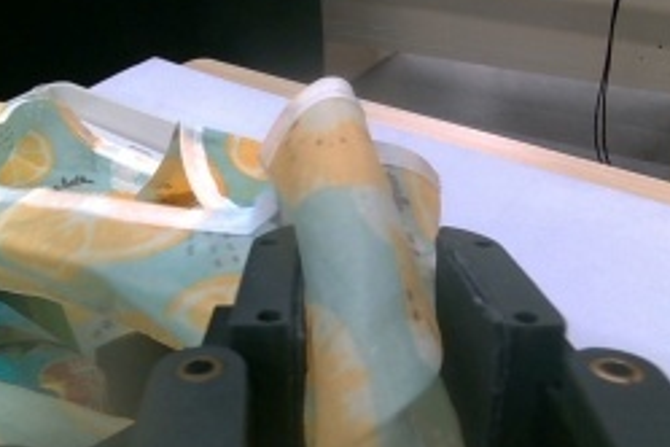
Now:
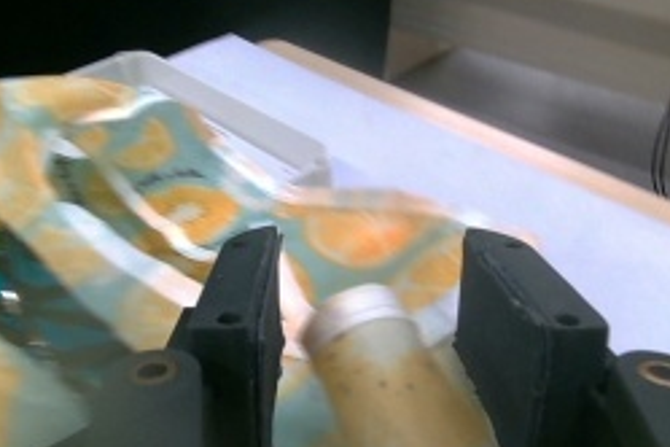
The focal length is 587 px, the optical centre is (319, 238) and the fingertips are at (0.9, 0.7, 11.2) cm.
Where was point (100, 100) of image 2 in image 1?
out of view
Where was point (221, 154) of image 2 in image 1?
[108, 154]
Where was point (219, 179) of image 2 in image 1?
[111, 180]
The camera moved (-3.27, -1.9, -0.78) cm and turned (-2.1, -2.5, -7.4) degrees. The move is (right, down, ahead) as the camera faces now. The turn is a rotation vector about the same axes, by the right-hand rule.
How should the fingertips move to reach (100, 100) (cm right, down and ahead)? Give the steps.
In image 1: out of view, so can't triangulate
Depth by eye ~ 24.2 cm
Right of the camera = (x - centre x) * depth / focal length = (100 - 319) * 24.2 / 587 = -9.0 cm
Down from the camera = (y - centre y) * depth / focal length = (100 - 238) * 24.2 / 587 = -5.7 cm
From the fingertips = (right, down, depth) - fingertips = (-9.0, -5.7, 24.2) - (0.9, 0.7, 11.2) = (-9.9, -6.4, 13.0) cm
Between the fingers? no
